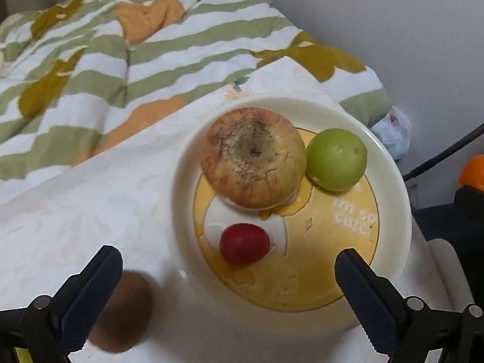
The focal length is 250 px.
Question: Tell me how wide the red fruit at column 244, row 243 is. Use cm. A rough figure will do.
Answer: Around 4 cm across.

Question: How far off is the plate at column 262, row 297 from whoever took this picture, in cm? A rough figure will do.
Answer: It's about 17 cm away.

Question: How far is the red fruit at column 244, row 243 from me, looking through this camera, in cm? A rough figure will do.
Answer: It's roughly 16 cm from the lens.

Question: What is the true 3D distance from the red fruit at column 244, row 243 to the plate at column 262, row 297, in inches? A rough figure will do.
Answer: roughly 2 in

